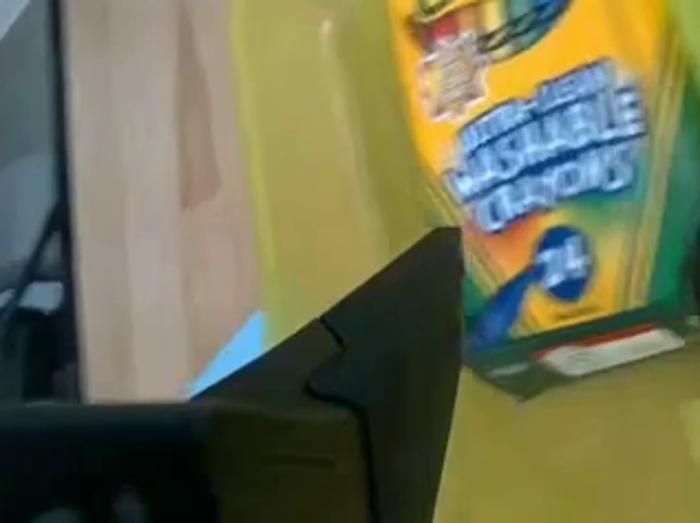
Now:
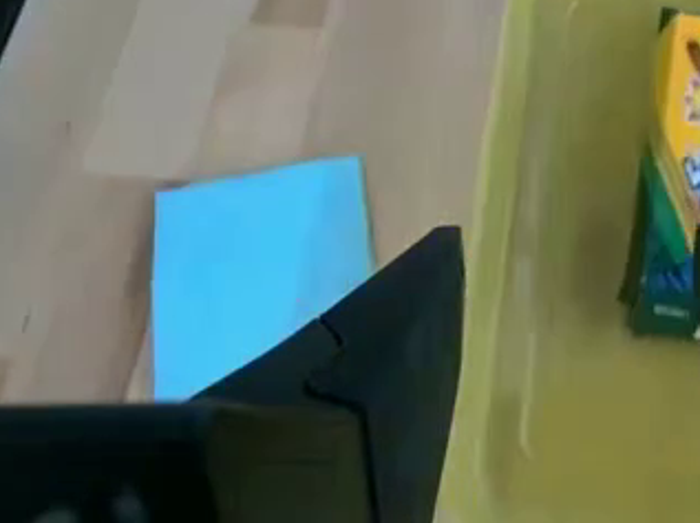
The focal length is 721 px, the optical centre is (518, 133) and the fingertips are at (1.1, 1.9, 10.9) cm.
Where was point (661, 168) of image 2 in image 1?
[432, 195]
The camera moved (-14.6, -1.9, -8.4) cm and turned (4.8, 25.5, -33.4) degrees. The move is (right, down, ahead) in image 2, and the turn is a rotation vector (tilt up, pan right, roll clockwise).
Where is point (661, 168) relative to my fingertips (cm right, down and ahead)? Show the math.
Same point in image 1: (432, 195)
Lens distortion: small
Without the rotation = (432, 195) rotated by (-4.8, -25.5, 33.4) degrees = (35, 97)
Disparity in x = 35 − 661 = -626 px
Pixels from centre = 35 − 518 = -483 px
Depth = (focal length × move right − pixels from centre × move ahead) ÷ disparity = (721 × (-14.6) − (-483) × (-8.4)) ÷ (-626) = (-10526.6 − 4057.2) ÷ (-626) = -14583.8 ÷ (-626) = 23.3 cm
Right of the camera = (x − centre x) × depth ÷ focal length = (661 − 518) × 23.3 ÷ 721 = 4.6 cm
Down from the camera = (y − centre y) × depth ÷ focal length = (168 − 133) × 23.3 ÷ 721 = 1.1 cm
Offset = (right, down, depth) − fingertips = (4.6, 1.1, 23.3) − (1.1, 1.9, 10.9) = (3.5, -0.8, 12.4) cm
Would closing now pinch that exact spot? no
